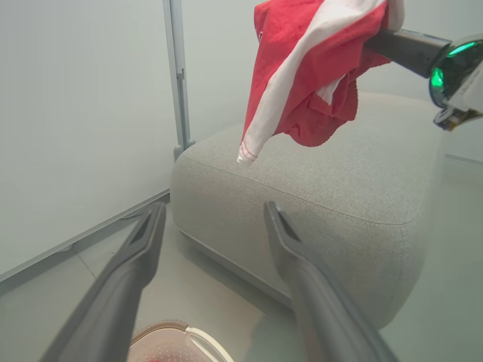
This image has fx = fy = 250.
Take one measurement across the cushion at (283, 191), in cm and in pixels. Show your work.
Actual size: about 51.6 cm
Edges: (172, 170), (429, 219)
Size in the image = sqrt((429 - 172)^2 + (219 - 170)^2) = 262 px
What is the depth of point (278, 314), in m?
0.557
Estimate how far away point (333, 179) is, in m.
0.424
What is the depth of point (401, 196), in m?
0.388
